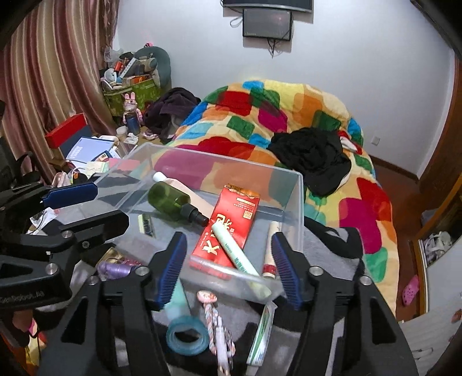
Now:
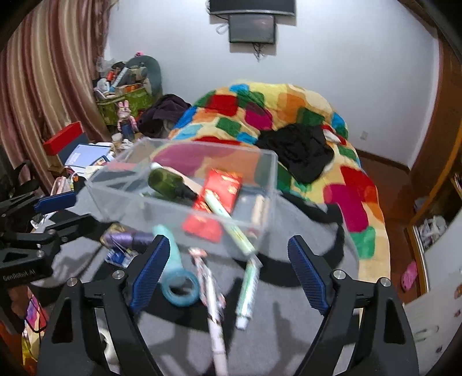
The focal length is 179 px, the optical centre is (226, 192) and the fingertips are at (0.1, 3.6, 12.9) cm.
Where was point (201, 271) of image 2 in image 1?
[211, 319]
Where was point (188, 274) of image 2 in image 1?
[196, 324]
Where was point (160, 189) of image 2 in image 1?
[162, 208]
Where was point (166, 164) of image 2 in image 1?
[171, 175]
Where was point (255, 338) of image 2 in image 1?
out of view
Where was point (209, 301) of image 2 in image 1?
[218, 351]
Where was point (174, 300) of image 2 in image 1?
[179, 349]
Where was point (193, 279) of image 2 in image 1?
[202, 331]
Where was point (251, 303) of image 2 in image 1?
[263, 353]
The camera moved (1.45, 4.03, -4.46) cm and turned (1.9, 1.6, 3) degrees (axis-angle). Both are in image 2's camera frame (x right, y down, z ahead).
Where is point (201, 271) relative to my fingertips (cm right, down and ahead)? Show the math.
In image 1: (211, 319)
Lens distortion: too large to triangulate
Depth ≈ 17.6 cm
Right of the camera ≈ -2.6 cm
Down from the camera ≈ 8.4 cm
From the fingertips = (right, down, depth) - fingertips = (-2.6, 8.4, 17.6) - (0.1, 3.6, 12.9) = (-2.7, 4.8, 4.7) cm
Would the fingertips close on that exact spot? no
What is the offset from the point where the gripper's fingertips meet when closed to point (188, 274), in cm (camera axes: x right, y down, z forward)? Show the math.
In image 1: (196, 324)
Lens distortion: too large to triangulate
Depth ≈ 16.2 cm
Right of the camera ≈ -3.8 cm
Down from the camera ≈ 8.2 cm
From the fingertips = (right, down, depth) - fingertips = (-3.8, 8.2, 16.2) - (0.1, 3.6, 12.9) = (-3.9, 4.6, 3.3) cm
Would the fingertips close on that exact spot? no
